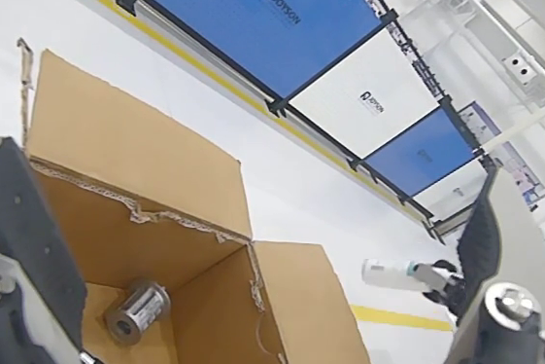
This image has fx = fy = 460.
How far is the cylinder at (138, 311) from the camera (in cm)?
49.9
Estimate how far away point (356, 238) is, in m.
3.500
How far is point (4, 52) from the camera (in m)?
1.568
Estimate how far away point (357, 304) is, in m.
2.828
